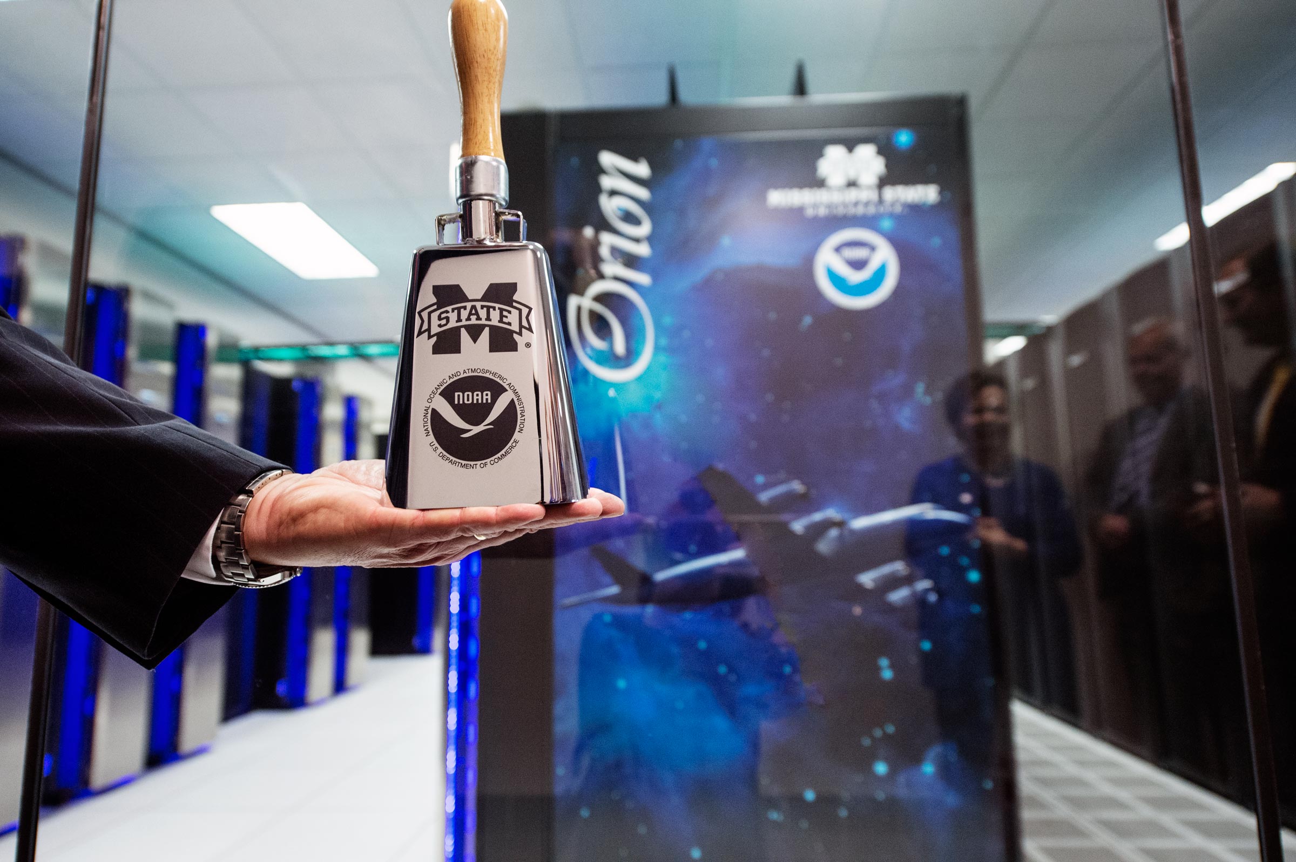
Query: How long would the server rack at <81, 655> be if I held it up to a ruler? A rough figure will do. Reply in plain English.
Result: The object referred to as the server rack at <81, 655> is roughly 2.0 m long.
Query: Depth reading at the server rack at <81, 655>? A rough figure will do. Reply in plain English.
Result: The distance between the lens and the server rack at <81, 655> is 3.0 m.
